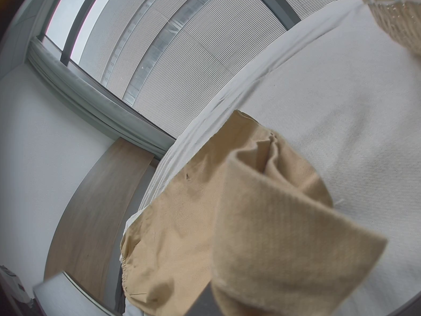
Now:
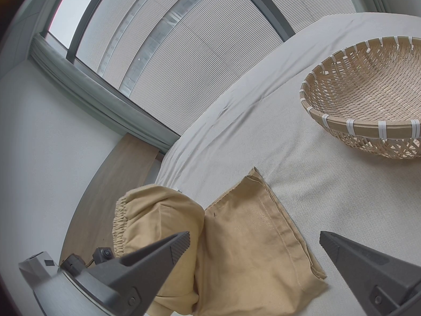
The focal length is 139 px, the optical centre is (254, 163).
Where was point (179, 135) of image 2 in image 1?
[175, 139]
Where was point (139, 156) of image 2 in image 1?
[132, 163]
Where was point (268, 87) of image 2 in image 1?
[277, 59]
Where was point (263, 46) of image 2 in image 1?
[265, 36]
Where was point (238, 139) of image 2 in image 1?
hidden
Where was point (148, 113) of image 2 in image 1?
[142, 116]
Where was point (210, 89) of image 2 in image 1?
[208, 86]
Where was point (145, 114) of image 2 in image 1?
[138, 116]
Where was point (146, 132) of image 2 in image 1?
[139, 136]
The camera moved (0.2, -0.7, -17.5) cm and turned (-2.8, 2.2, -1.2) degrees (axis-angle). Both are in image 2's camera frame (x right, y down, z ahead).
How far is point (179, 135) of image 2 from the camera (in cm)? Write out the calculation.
In image 1: (175, 139)
Lens distortion: too large to triangulate
Estimated depth ~ 130.2 cm
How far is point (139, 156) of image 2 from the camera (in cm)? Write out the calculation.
In image 1: (132, 163)
Lens distortion: too large to triangulate
Estimated depth ~ 106.9 cm
